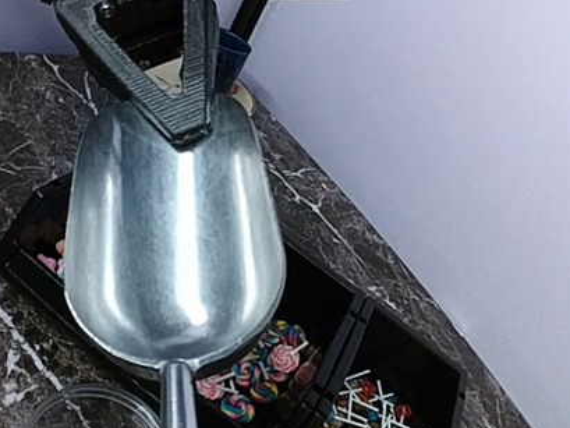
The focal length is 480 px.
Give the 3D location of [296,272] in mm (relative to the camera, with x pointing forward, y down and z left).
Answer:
(412, 50, -10)

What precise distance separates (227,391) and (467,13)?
1.786 ft

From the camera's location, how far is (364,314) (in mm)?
381

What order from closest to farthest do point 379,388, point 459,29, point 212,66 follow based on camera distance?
point 212,66, point 379,388, point 459,29

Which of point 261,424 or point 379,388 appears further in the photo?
point 379,388

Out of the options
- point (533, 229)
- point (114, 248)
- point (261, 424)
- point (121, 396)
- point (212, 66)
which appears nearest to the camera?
point (114, 248)

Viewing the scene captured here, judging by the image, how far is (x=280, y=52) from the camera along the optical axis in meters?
0.804

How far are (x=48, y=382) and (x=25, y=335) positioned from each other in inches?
1.62

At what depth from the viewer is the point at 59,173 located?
0.439 m

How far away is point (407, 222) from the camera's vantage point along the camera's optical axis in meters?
0.666

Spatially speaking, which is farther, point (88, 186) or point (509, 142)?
point (509, 142)

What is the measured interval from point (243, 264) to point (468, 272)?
21.40 inches

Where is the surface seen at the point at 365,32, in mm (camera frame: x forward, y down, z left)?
(685, -272, -127)

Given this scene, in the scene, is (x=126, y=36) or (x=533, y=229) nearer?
(x=126, y=36)

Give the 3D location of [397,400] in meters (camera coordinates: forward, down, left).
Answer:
(0.420, 0.174, -0.110)

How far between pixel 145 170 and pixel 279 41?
27.89 inches

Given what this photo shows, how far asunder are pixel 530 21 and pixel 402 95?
0.698 ft

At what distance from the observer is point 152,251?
136mm

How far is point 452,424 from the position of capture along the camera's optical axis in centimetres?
33.7

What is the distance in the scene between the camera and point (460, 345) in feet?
1.851

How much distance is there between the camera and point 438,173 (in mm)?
628

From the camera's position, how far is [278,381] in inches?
14.63

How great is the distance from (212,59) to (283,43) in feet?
2.173
